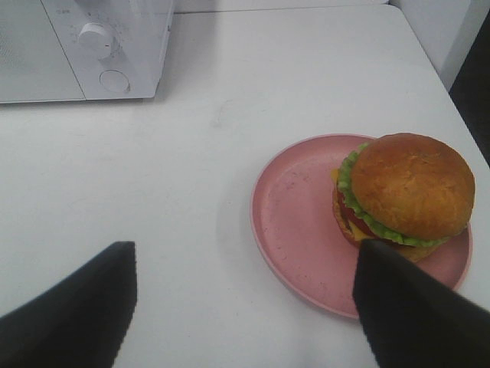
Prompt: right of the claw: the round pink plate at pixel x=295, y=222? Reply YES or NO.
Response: YES.

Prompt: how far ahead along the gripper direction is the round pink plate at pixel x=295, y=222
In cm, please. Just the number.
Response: 24.4

